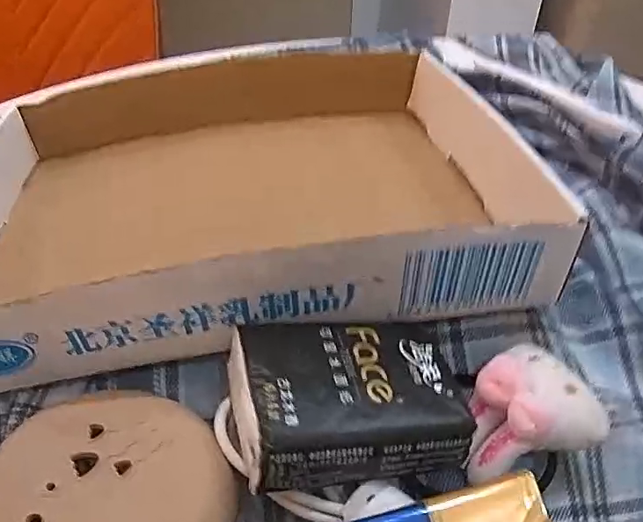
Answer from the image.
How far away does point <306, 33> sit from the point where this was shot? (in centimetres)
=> approximately 103.6 centimetres
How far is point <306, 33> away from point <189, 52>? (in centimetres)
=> approximately 23.0 centimetres
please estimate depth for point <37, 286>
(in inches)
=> approximately 8.3 inches
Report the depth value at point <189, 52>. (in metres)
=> approximately 0.998 metres
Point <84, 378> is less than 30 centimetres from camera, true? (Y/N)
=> Y
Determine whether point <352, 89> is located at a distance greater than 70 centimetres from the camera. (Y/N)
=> N
